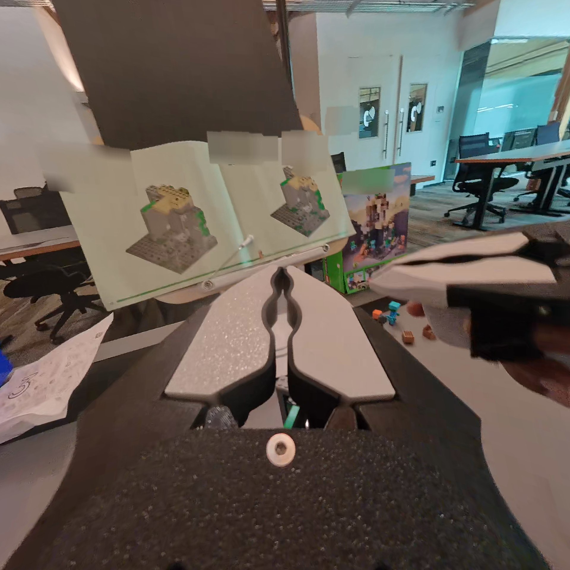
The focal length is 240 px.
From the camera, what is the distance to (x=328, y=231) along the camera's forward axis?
39.6 cm

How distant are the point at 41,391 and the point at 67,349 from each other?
0.253 ft

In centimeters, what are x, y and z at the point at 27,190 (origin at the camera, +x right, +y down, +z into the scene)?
(-303.8, -111.7, 282.5)

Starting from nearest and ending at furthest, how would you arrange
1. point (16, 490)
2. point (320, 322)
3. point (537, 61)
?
point (320, 322) → point (16, 490) → point (537, 61)

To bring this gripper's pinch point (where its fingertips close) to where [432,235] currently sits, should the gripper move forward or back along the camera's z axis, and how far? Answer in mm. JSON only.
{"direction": "forward", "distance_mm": 2709}

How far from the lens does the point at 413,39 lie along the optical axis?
421.2 centimetres

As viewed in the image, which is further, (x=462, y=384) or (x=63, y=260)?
(x=63, y=260)

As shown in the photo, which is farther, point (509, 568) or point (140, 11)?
point (140, 11)

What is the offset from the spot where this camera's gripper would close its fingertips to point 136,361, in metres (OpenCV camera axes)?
(-0.282, 0.154, 0.311)

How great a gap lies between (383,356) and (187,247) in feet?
0.943

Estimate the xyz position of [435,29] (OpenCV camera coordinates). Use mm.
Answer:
(2666, -4533, 4248)

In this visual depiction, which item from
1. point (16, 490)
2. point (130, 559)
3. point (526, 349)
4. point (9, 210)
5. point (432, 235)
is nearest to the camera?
point (130, 559)

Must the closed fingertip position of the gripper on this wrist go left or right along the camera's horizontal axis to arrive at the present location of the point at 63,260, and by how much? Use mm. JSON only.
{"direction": "left", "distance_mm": 1290}

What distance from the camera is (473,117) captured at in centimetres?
477.5

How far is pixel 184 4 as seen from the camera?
33.1 centimetres

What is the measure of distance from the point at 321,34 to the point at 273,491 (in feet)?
18.082

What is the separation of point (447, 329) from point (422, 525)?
0.141m

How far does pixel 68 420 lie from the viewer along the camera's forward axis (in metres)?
0.354

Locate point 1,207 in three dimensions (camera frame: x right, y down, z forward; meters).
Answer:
(-2.134, -0.583, 1.803)

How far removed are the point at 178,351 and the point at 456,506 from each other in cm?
7.4

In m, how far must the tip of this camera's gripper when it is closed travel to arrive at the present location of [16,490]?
0.422

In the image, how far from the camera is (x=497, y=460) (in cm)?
25.1

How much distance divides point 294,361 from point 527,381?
0.166m

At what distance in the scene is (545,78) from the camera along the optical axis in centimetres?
419.6

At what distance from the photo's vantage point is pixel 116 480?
0.044m

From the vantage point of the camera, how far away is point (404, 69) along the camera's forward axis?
4.383 metres

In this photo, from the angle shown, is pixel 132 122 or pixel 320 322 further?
pixel 132 122
